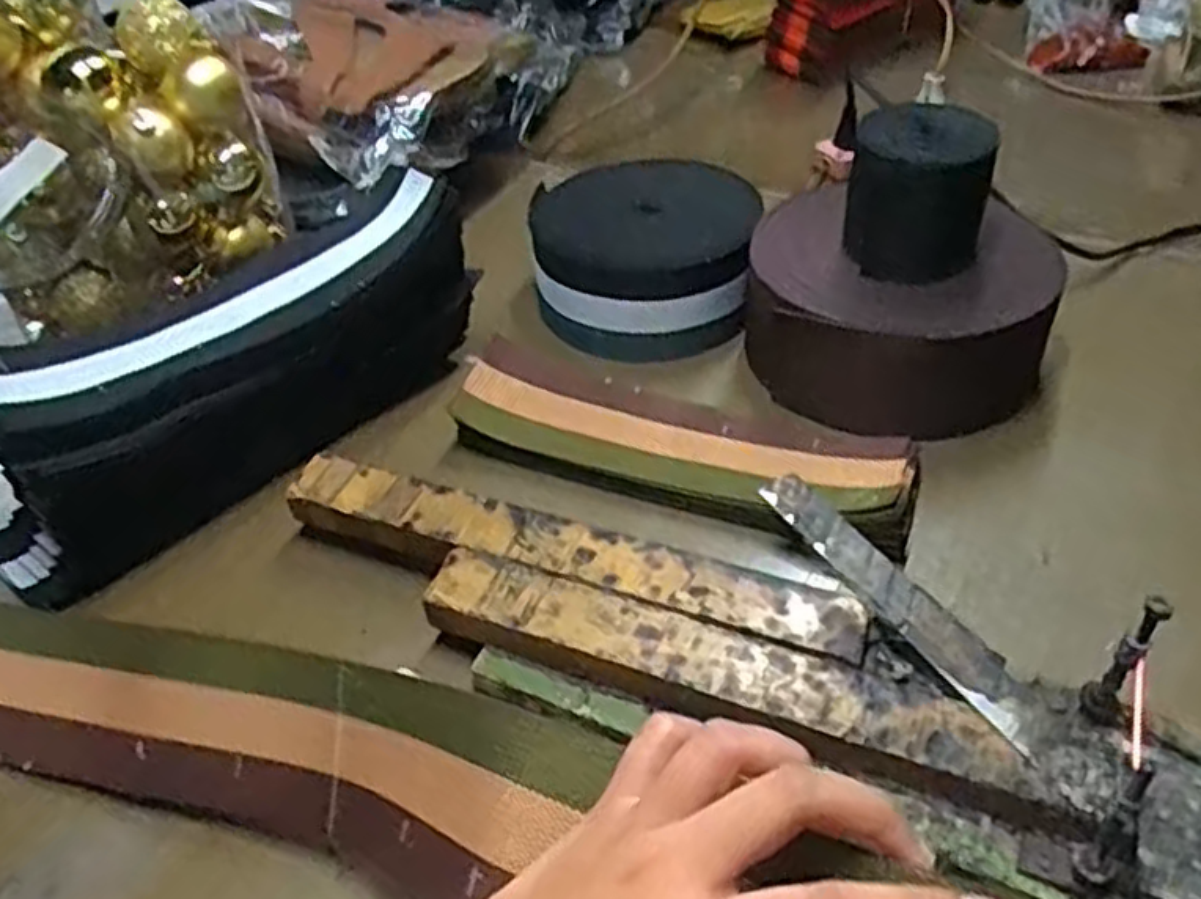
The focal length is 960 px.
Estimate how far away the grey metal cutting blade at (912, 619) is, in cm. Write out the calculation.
Edge pixels: (757, 493), (1032, 754)
True span ≈ 18.1 cm
Span in the image = sqrt((1032 - 757)^2 + (754 - 493)^2) = 379 px
Depth = focal length * true span / span in the image = 960 * 18.1 / 379 = 45.8 cm
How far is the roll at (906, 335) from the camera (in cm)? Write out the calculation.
Edge pixels: (746, 295), (1063, 295)
True span ≈ 20.5 cm
Span in the image = 1063 - 746 = 317 px
Depth = focal length * true span / span in the image = 960 * 20.5 / 317 = 62.1 cm
